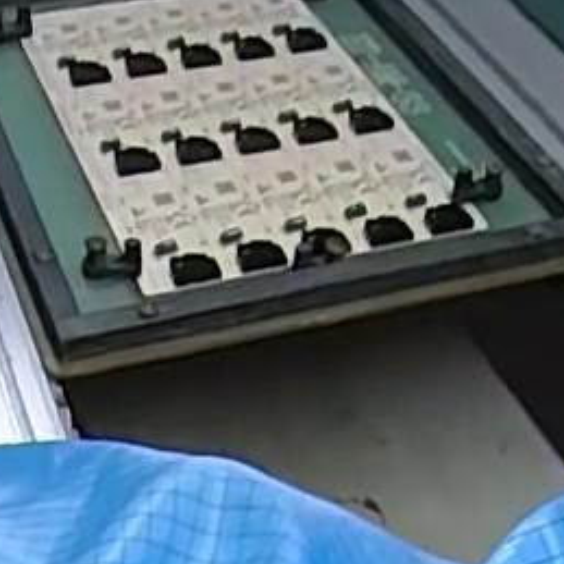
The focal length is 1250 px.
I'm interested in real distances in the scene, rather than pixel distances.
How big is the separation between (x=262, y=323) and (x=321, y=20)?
0.668ft

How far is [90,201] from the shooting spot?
453mm

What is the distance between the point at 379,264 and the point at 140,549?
219mm

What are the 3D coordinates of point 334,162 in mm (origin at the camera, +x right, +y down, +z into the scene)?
(20, -46, 485)

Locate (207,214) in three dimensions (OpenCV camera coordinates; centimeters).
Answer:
(-2.7, -2.4, 45.5)

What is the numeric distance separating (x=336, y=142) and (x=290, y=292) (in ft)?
0.320

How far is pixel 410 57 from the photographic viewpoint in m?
0.550

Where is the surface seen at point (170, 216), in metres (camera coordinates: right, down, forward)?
(-0.040, -0.024, 0.451)

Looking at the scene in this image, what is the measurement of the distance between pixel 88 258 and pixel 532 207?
0.162 metres

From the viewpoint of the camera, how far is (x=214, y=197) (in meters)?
0.463

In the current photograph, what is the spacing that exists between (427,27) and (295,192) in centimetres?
13.0

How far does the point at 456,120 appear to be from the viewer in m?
0.509

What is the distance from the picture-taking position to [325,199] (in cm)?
46.7

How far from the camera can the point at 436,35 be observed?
552 mm

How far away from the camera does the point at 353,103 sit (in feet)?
1.686

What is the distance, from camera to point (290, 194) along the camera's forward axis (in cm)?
46.9

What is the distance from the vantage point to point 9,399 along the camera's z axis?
0.390m
